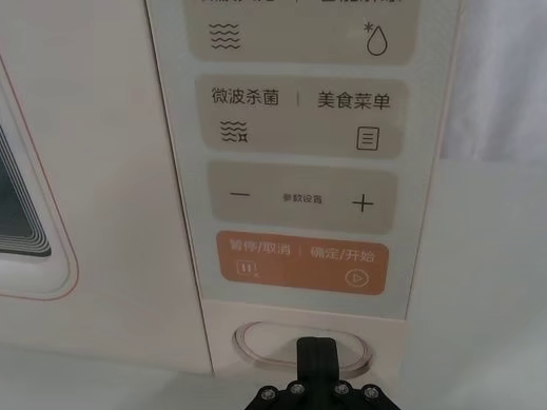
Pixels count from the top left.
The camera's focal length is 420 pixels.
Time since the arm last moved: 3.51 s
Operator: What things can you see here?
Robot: I can see a pale microwave with a control panel, an oval button below it, and part of a black gripper.
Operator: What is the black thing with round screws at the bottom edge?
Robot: Part of the robot's gripper.
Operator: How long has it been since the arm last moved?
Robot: It has been 3.51 seconds since the arm last moved.
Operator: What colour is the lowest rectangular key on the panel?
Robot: Orange.
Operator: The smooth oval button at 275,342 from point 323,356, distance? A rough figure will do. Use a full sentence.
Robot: The distance from the smooth oval button at 275,342 to point 323,356 is 1 inch.
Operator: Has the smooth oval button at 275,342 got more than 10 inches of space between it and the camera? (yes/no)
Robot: No.
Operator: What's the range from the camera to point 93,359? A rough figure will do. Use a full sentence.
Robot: The distance between the camera and point 93,359 comes out to 9 inches.
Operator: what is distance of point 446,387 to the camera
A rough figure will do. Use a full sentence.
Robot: From where the picture was taken, point 446,387 is about 8 inches away.
